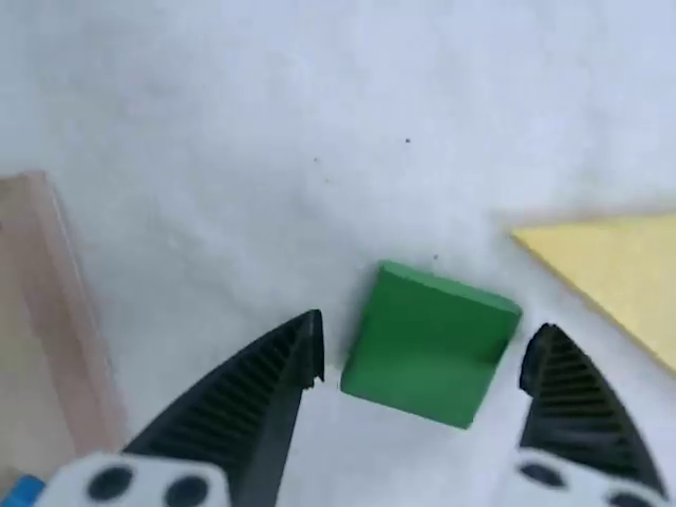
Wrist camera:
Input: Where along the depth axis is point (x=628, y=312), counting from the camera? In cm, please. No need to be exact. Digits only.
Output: 12
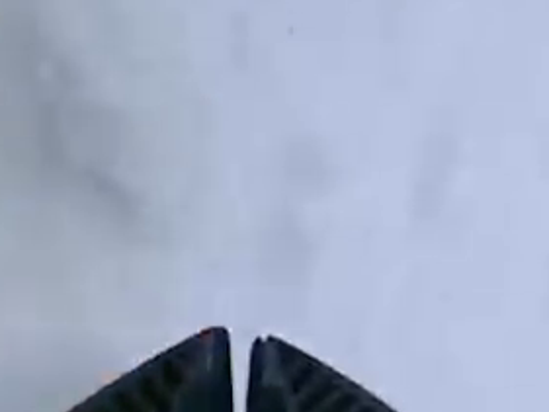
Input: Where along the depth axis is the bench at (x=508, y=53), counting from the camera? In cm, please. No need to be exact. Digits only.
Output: 15
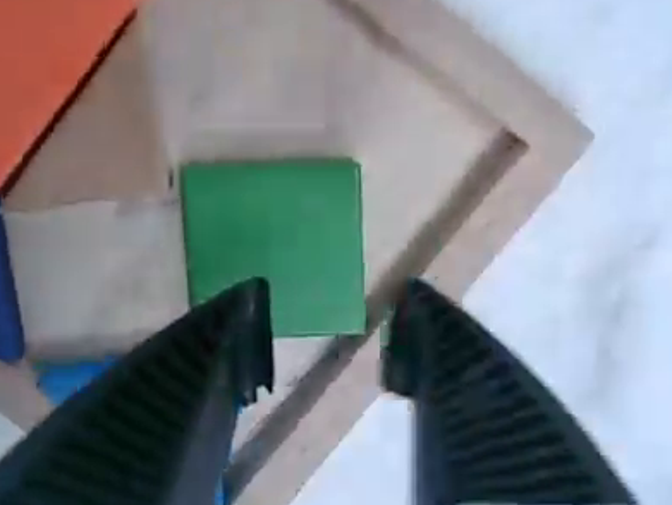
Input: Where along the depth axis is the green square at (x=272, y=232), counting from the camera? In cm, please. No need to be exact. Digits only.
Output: 16
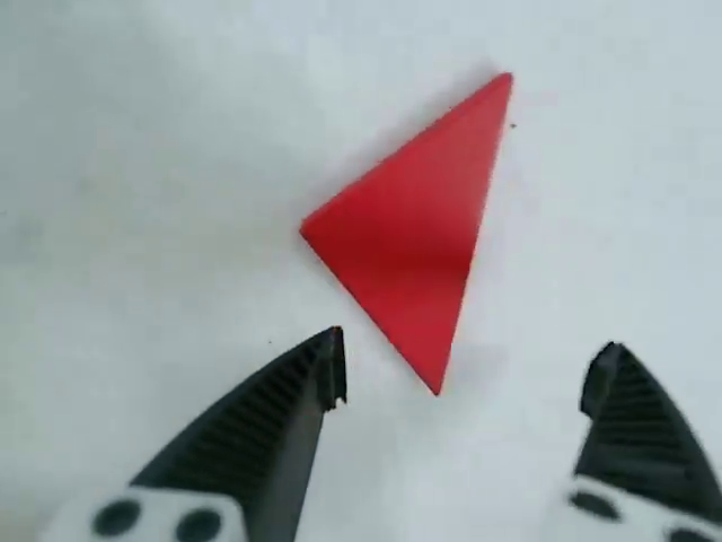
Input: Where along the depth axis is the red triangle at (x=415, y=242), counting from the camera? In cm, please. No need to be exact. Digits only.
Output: 14
